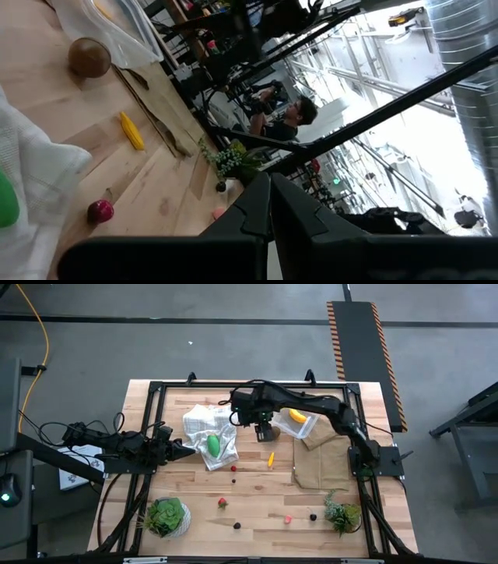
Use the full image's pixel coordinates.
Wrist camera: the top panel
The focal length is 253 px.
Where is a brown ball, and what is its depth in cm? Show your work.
Position in the image: (88, 57)
Opposite edges: (89, 37), (89, 78)
Apparent span = 78 - 37 = 41 px
Actual span ~ 5.6 cm
Distance from the camera = focal length * actual span / apparent span = 253 * 5.6 / 41 = 34.6 cm
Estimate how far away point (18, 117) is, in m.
0.194
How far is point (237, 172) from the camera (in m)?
0.671
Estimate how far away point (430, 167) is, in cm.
362.1
